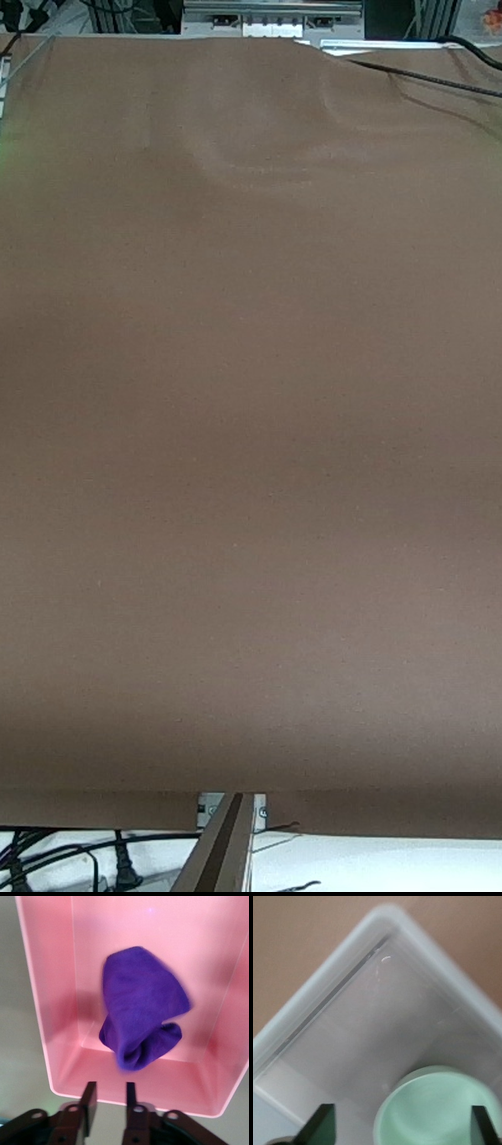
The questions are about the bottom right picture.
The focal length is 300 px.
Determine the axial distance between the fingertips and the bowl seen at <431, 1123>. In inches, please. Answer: Along the tool axis, the bowl seen at <431, 1123> sits beyond the tool tip by 6.3 inches.
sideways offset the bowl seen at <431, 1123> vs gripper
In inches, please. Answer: In the left-right direction, the bowl seen at <431, 1123> is displaced from the claw by 0.8 inches to the right.
